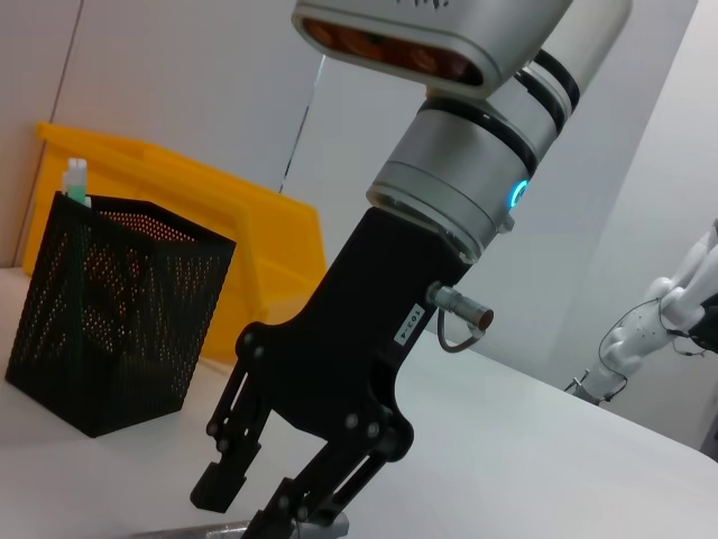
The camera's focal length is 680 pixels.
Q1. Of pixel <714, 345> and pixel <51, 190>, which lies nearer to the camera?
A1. Pixel <51, 190> is nearer.

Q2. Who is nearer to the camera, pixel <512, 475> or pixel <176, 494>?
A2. It looks like pixel <176, 494> is nearer.

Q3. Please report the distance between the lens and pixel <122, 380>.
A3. Its depth is about 357 millimeters.

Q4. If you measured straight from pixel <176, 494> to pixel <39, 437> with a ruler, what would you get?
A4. Around 74 millimeters.

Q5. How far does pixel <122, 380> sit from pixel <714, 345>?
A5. It comes to 1887 millimeters.

